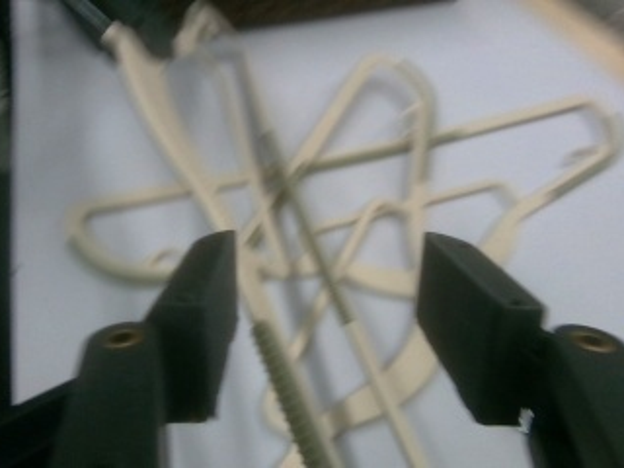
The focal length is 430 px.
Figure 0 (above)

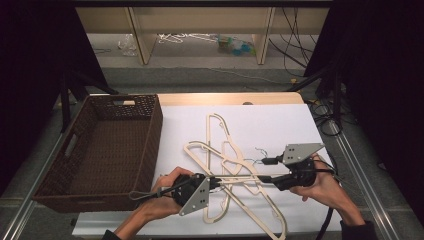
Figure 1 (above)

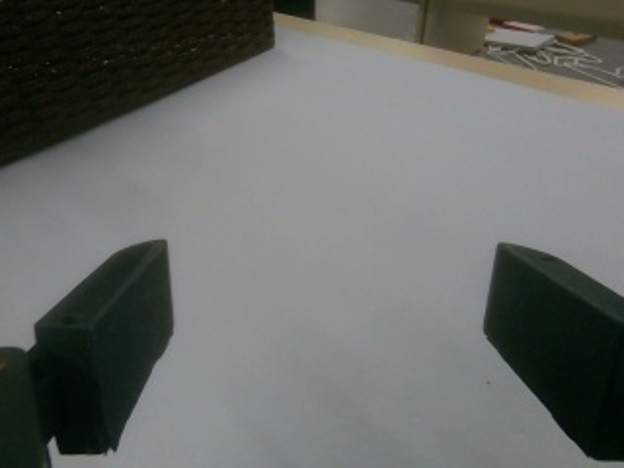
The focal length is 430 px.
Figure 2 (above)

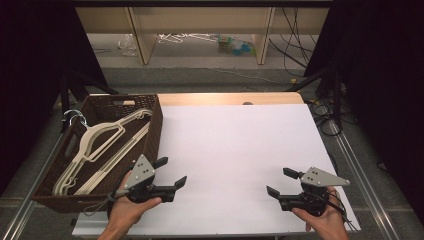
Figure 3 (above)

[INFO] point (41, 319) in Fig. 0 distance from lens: 216 millimeters
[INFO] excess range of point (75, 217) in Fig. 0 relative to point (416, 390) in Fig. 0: 35 millimeters
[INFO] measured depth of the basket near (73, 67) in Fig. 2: 360 millimeters
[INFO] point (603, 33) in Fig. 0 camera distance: 486 millimeters
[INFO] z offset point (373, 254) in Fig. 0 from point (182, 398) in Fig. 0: 192 millimeters
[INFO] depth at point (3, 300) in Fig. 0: 247 millimeters
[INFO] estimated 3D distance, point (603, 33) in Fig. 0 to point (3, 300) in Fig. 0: 624 millimeters
